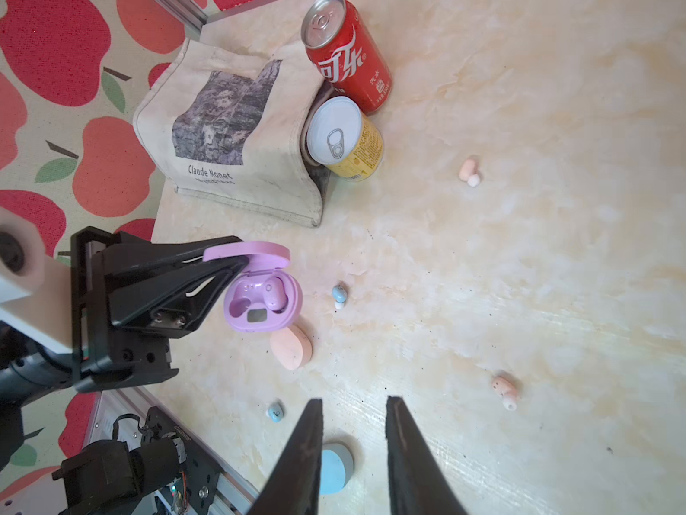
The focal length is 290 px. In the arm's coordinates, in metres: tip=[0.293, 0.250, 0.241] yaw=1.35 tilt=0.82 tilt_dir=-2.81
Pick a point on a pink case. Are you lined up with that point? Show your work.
Pink case: pixel (291, 347)
Where the gripper would land, going straight down: (464, 349)
Error right in the image ~ -0.204 m
Error up in the image ~ -0.006 m
Image right, in the arm's axes = (cos(yaw), sin(yaw)) = (cos(1.35), sin(1.35)) = (0.219, 0.976)
Image up, in the arm's axes = (-sin(yaw), cos(yaw)) = (-0.976, 0.219)
Move = error right * image right + error up * image up = -0.204 * (0.219, 0.976) + (-0.006) * (-0.976, 0.219) = (-0.039, -0.200) m
New position = tip + move = (0.293, 0.250) + (-0.039, -0.200) = (0.254, 0.050) m
Distance to move = sqrt((-0.039)**2 + (-0.200)**2) = 0.204 m
Lined up (within 0.02 m)? 0.204 >= 0.02, so no
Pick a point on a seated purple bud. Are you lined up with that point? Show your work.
Seated purple bud: pixel (276, 295)
Where the gripper would land, going straight down: (464, 349)
Error right in the image ~ -0.086 m
Error up in the image ~ 0.042 m
Image right, in the arm's axes = (cos(yaw), sin(yaw)) = (cos(1.35), sin(1.35)) = (0.219, 0.976)
Image up, in the arm's axes = (-sin(yaw), cos(yaw)) = (-0.976, 0.219)
Move = error right * image right + error up * image up = -0.086 * (0.219, 0.976) + 0.042 * (-0.976, 0.219) = (-0.060, -0.075) m
New position = tip + move = (0.293, 0.250) + (-0.060, -0.075) = (0.233, 0.175) m
Distance to move = sqrt((-0.060)**2 + (-0.075)**2) = 0.096 m
Lined up (within 0.02 m)? 0.096 >= 0.02, so no
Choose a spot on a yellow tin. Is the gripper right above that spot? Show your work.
Yellow tin: pixel (345, 139)
Where the gripper would land, going straight down: (464, 349)
Error right in the image ~ -0.102 m
Error up in the image ~ 0.212 m
Image right, in the arm's axes = (cos(yaw), sin(yaw)) = (cos(1.35), sin(1.35)) = (0.219, 0.976)
Image up, in the arm's axes = (-sin(yaw), cos(yaw)) = (-0.976, 0.219)
Move = error right * image right + error up * image up = -0.102 * (0.219, 0.976) + 0.212 * (-0.976, 0.219) = (-0.229, -0.053) m
New position = tip + move = (0.293, 0.250) + (-0.229, -0.053) = (0.064, 0.197) m
Distance to move = sqrt((-0.229)**2 + (-0.053)**2) = 0.235 m
Lined up (within 0.02 m)? 0.235 >= 0.02, so no
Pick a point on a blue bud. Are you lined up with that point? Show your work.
Blue bud: pixel (339, 295)
Where the gripper would land, going straight down: (464, 349)
Error right in the image ~ -0.139 m
Error up in the image ~ 0.054 m
Image right, in the arm's axes = (cos(yaw), sin(yaw)) = (cos(1.35), sin(1.35)) = (0.219, 0.976)
Image up, in the arm's axes = (-sin(yaw), cos(yaw)) = (-0.976, 0.219)
Move = error right * image right + error up * image up = -0.139 * (0.219, 0.976) + 0.054 * (-0.976, 0.219) = (-0.083, -0.124) m
New position = tip + move = (0.293, 0.250) + (-0.083, -0.124) = (0.210, 0.126) m
Distance to move = sqrt((-0.083)**2 + (-0.124)**2) = 0.149 m
Lined up (within 0.02 m)? 0.149 >= 0.02, so no
